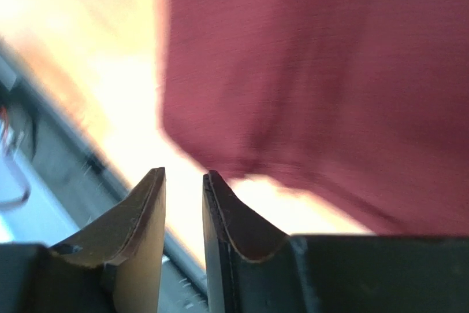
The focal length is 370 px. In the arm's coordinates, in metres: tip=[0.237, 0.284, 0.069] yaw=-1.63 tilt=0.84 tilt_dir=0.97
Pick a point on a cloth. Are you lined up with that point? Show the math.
Cloth: at (361, 73)
Where the gripper would land if it went straight down: (260, 129)
Gap right in the picture ≈ 0.042 m
Gap up in the picture ≈ 0.039 m
Picture right, in the arm's axes = (cos(yaw), sin(yaw)) = (cos(-1.63), sin(-1.63)) = (-0.059, -0.998)
Picture up, in the arm's axes = (-sin(yaw), cos(yaw)) = (0.998, -0.059)
Move = gap right × picture right + gap up × picture up = 0.042 × (-0.059, -0.998) + 0.039 × (0.998, -0.059) = (0.036, -0.044) m
Goal = tip + move = (0.237, 0.284) + (0.036, -0.044) = (0.273, 0.240) m
Length of the move = √(0.036² + (-0.044)²) = 0.057 m
Lined up (within 0.02 m)? 0.057 ≥ 0.02, so no
